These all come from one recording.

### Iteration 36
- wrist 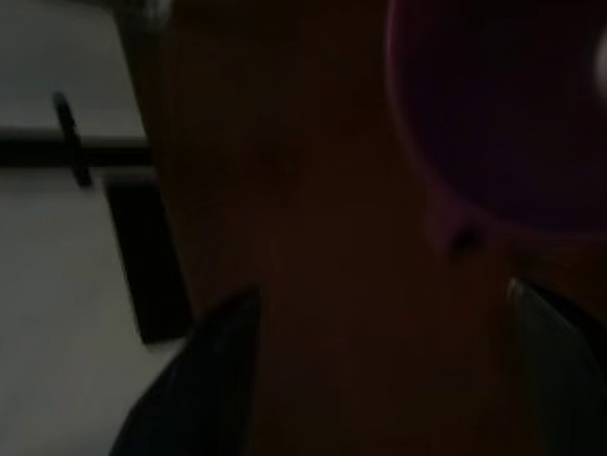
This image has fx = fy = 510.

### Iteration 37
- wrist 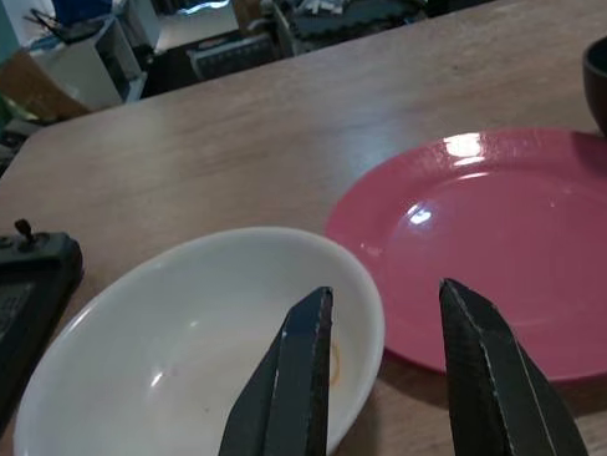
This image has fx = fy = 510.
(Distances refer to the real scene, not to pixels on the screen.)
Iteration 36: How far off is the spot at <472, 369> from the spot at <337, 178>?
4.6 in
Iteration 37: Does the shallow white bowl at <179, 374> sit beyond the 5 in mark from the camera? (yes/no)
Yes
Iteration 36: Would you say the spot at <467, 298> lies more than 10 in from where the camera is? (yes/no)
No
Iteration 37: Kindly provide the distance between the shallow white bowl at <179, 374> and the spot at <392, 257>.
5.1 in
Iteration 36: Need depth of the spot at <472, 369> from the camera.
8.0 in
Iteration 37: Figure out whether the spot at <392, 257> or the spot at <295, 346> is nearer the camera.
The spot at <295, 346>
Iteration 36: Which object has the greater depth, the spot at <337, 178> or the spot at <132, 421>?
The spot at <337, 178>
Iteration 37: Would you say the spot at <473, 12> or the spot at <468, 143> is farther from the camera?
The spot at <473, 12>
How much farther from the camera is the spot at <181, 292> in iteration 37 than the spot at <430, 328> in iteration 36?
2.2 in
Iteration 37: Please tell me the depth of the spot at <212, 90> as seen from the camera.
24.8 in
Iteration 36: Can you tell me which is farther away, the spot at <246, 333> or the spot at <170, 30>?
The spot at <170, 30>
